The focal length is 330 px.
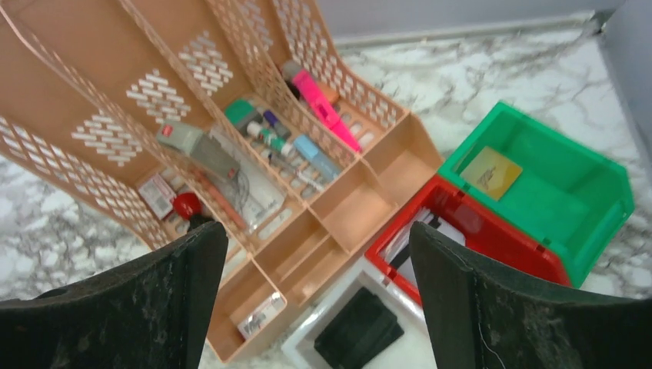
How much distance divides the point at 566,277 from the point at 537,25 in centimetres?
40.1

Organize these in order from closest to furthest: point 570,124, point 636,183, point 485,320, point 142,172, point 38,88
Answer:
point 485,320
point 38,88
point 636,183
point 570,124
point 142,172

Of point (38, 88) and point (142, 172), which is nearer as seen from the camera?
point (38, 88)

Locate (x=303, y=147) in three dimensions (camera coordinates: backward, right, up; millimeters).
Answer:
(-467, -35, 54)

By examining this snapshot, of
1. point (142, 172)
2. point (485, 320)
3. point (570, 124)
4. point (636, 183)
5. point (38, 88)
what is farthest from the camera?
point (142, 172)

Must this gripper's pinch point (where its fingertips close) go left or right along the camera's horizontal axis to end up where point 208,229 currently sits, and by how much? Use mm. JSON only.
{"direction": "left", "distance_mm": 41}

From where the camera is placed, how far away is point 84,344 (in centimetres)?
6.4

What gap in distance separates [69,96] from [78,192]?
0.367 ft

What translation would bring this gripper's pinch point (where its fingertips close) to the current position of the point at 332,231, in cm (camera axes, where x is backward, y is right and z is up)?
(-24.1, 1.0, -3.4)

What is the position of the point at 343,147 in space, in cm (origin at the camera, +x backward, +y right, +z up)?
(-40.5, 1.8, 4.7)

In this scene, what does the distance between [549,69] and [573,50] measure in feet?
0.168

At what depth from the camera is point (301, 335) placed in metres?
0.331

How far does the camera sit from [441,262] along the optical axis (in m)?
0.106

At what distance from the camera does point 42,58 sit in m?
0.313

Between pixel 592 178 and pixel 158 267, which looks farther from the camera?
pixel 592 178

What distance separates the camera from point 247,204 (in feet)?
1.515

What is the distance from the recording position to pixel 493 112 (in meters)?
0.403

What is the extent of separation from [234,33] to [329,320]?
14.89 inches

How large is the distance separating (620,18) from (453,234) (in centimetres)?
41.9

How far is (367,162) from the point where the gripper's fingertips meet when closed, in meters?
0.245

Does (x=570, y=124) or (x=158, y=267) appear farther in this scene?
(x=570, y=124)

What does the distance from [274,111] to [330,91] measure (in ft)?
0.304

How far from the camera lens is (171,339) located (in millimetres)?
98

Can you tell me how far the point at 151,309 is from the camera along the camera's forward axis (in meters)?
0.087

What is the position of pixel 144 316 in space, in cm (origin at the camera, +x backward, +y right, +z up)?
(-8.4, -4.7, -3.3)

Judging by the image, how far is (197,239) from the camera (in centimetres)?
11.9

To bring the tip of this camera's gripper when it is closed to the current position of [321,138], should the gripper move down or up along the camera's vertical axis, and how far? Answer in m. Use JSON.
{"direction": "up", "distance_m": 0.083}
